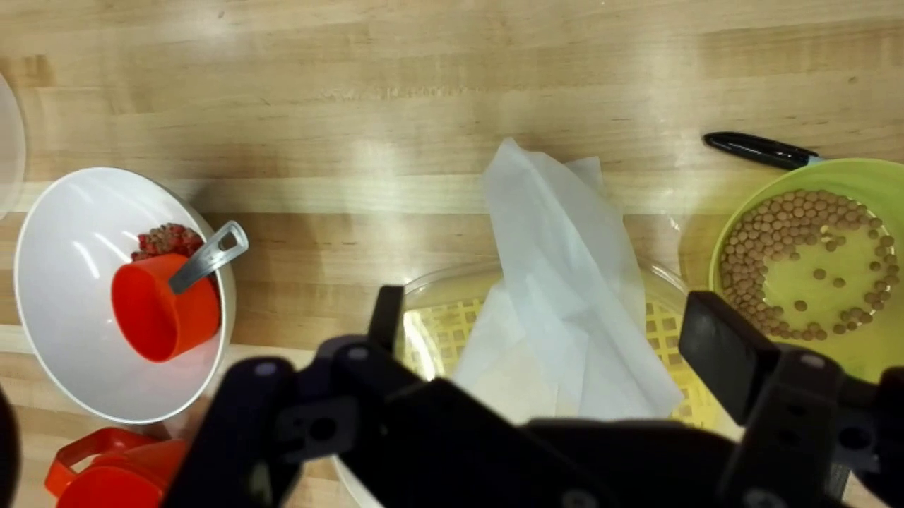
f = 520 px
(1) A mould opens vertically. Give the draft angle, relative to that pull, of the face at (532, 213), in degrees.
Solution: 52
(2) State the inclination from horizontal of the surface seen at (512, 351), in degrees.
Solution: 12
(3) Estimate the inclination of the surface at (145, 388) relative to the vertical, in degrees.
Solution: 35
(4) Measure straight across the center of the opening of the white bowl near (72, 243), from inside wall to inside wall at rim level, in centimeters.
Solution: 17
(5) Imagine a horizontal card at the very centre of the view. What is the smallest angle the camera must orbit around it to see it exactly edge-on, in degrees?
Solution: 73
